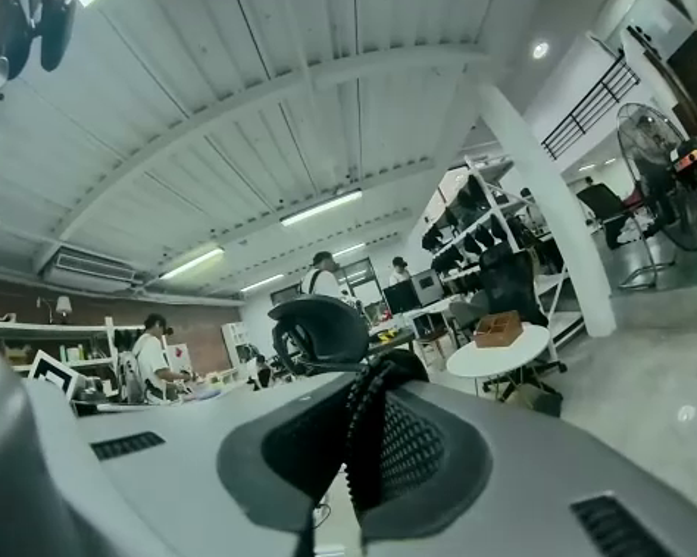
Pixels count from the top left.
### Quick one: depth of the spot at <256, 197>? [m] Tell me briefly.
Approximately 2.83 m.

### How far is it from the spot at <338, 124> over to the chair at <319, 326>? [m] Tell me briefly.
The distance is about 2.36 m.

